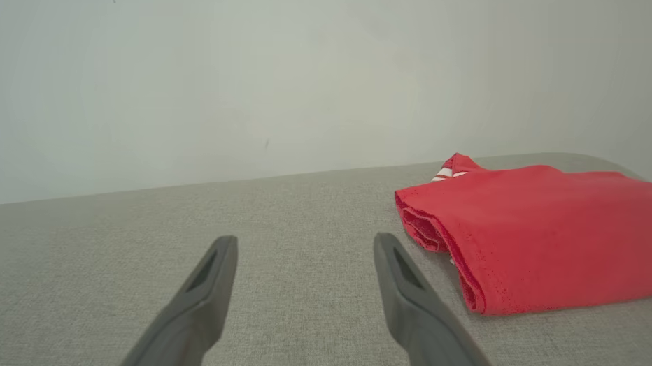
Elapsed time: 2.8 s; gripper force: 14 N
**Question:** Which is at less depth: the spot at (105,340) or the spot at (429,19)?
**Answer:** The spot at (105,340) is closer to the camera.

**Question:** Report the depth value at the spot at (457,31). Give it in cm. A rough figure will do.
**Answer:** That's 54 centimetres.

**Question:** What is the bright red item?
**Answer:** It is a folded piece of red cloth, possibly a garment.

**Question:** For this image, is the camera closer to the spot at (12,151) or not, when compared with the spot at (486,158)? Answer yes or no.
**Answer:** No.

**Question:** Is the folded red garment at (562,226) at a shallower depth than the spot at (43,15)? Answer yes or no.
**Answer:** Yes.

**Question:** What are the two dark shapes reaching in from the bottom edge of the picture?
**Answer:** The gripper's fingers

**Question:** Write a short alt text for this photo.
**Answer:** A robot gripper faces a grey fabric surface against a pale wall, with a folded red cloth lying on the right.

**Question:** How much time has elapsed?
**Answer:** 2.8 s

